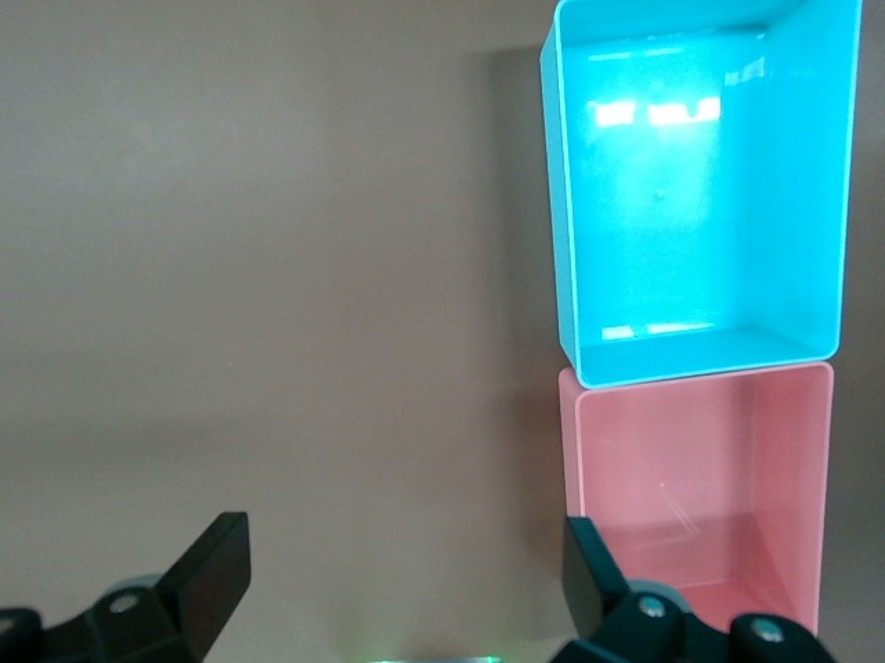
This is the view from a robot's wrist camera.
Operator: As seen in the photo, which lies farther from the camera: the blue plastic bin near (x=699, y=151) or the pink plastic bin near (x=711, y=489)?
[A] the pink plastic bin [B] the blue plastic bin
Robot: [A]
